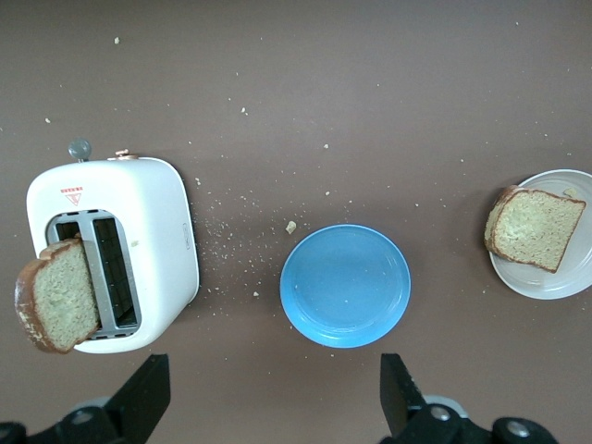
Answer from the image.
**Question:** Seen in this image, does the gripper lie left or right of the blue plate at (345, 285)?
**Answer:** left

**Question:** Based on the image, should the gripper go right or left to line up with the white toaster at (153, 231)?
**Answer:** left

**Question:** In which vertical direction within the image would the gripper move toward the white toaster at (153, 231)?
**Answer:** up

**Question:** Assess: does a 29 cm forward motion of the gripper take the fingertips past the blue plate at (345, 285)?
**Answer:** no

